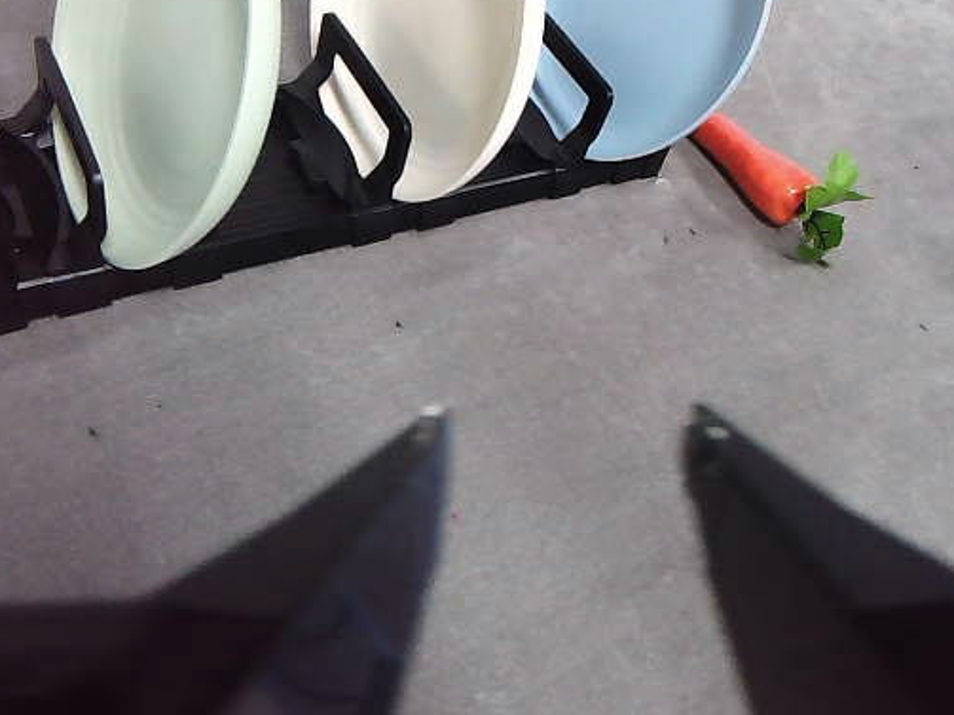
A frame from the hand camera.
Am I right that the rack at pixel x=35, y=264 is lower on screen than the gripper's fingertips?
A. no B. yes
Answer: A.
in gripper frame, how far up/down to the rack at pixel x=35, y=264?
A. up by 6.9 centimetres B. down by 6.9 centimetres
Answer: B.
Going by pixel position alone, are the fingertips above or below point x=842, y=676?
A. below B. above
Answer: B.
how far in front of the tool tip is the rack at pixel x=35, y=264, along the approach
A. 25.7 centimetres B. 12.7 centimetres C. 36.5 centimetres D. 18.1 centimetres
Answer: A.
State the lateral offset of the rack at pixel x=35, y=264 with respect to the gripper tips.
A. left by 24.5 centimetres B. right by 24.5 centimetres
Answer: A.
